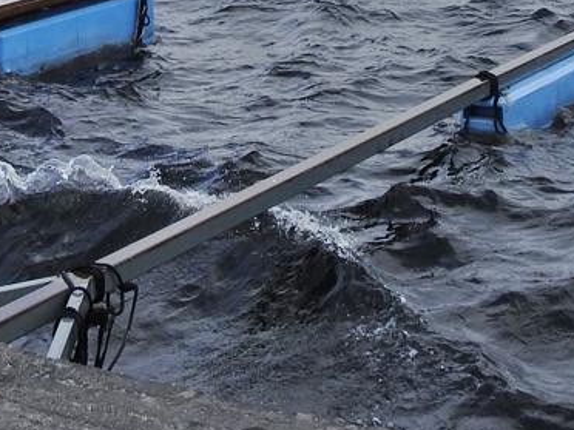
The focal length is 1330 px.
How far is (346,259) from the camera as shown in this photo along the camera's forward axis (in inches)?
233

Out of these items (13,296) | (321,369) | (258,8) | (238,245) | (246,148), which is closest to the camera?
(13,296)

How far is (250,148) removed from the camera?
747 cm

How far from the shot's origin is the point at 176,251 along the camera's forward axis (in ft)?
15.8

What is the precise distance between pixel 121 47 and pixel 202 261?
12.5 ft

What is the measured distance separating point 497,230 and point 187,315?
1.71m

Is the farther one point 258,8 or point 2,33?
point 258,8

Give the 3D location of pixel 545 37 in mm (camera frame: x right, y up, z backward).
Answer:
(1856, 1275, -9549)

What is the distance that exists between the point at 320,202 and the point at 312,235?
0.58m

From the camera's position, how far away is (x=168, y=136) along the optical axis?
776 cm

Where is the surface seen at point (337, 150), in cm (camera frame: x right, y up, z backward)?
(23, 29, -602)

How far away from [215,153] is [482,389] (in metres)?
2.88

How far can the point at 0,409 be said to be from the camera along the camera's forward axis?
296 cm

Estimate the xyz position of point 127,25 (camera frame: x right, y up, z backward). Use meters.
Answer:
(-1.15, 1.37, -9.53)

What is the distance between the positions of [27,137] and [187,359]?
9.49ft

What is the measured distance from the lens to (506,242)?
633 centimetres

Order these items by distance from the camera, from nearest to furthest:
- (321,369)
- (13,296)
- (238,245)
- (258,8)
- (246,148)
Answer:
(13,296) < (321,369) < (238,245) < (246,148) < (258,8)

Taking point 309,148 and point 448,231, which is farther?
point 309,148

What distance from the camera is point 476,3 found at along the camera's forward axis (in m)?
10.4

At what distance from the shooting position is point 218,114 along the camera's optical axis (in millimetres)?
8205

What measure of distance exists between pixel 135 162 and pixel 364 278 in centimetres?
202

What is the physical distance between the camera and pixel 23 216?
21.3ft

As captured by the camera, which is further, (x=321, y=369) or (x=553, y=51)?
(x=553, y=51)
